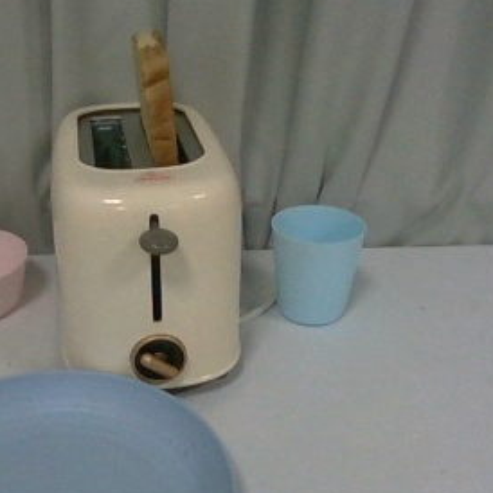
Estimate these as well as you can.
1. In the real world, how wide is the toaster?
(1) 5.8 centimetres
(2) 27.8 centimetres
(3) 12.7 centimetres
3
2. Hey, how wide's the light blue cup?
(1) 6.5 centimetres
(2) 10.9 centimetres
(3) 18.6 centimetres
1
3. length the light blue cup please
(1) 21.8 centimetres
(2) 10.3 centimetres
2
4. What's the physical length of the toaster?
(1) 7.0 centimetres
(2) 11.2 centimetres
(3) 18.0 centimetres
3
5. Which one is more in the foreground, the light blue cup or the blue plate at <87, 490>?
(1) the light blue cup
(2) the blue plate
2
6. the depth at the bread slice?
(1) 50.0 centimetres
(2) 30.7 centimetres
1
